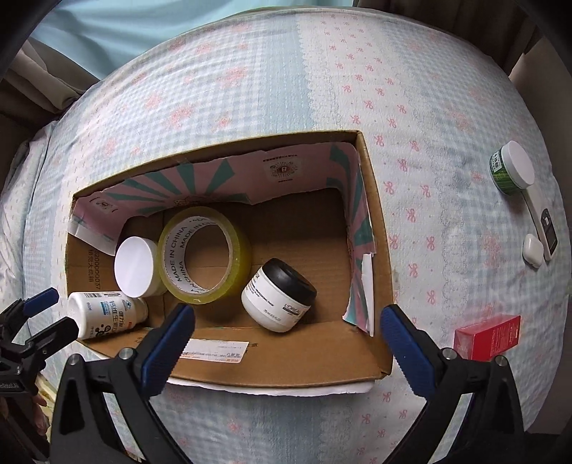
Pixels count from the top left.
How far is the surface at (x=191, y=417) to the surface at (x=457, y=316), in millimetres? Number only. 366
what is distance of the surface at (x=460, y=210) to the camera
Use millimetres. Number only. 204
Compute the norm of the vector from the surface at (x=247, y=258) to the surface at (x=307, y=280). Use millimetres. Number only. 64
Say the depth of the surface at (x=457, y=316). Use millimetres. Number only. 189
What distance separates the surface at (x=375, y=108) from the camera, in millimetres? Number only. 231
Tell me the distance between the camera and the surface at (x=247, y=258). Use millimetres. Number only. 208
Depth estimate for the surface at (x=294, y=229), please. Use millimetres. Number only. 223
